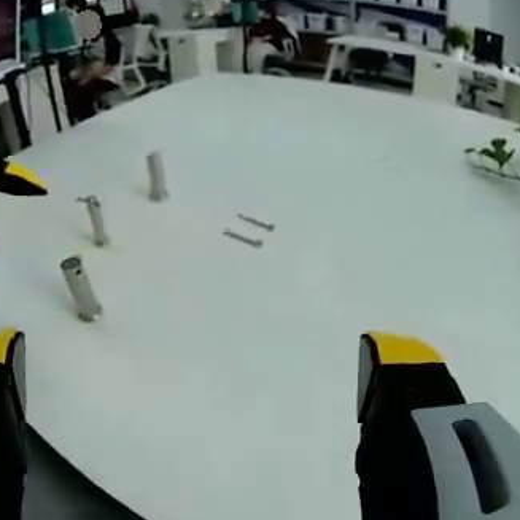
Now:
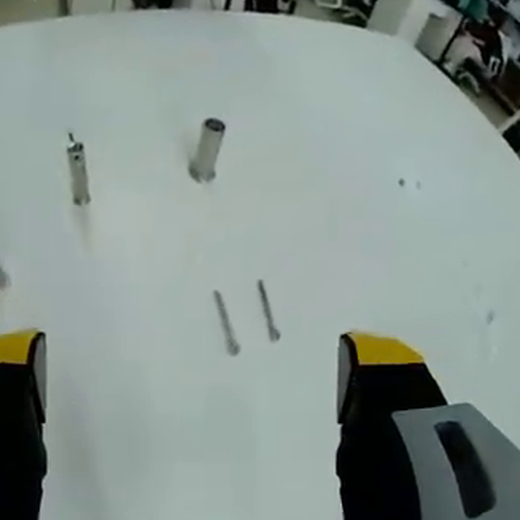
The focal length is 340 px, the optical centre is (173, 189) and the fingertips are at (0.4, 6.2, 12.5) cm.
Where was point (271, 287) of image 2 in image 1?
[248, 213]
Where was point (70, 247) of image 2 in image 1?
[117, 267]
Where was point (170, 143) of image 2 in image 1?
[127, 194]
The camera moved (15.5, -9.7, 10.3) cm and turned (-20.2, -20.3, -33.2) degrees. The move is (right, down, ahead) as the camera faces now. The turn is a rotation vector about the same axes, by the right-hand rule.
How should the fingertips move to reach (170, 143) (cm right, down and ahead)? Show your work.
Match in image 1: (127, 194)
Lens distortion: small
With the camera's turn undone = (127, 194) rotated by (20.2, 20.3, 33.2) degrees = (286, 82)
Shift in x = 286 − 170 = 116 px
Pixels from centre = 286 − 173 = 113 px
Depth = (focal length × move right − pixels from centre × move ahead) / shift = (340 × 15.5 − 113 × 10.3) / 116 = (5270 − 1163.9) / 116 = 4106.1 / 116 = 35.4 cm
Right of the camera = (x − centre x) × depth / focal length = (170 − 173) × 35.4 / 340 = -0.3 cm
Down from the camera = (y − centre y) × depth / focal length = (143 − 189) × 35.4 / 340 = -4.8 cm
Offset = (right, down, depth) − fingertips = (-0.3, -4.8, 35.4) − (0.4, 6.2, 12.5) = (-0.7, -11.0, 22.9) cm
Between the fingers? no
